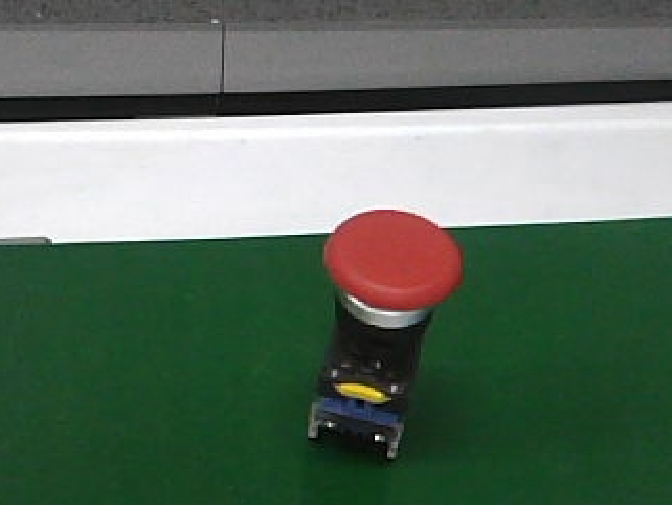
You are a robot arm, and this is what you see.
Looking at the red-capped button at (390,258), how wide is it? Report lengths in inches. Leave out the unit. 1.5
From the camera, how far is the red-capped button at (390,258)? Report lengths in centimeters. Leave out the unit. 27.8
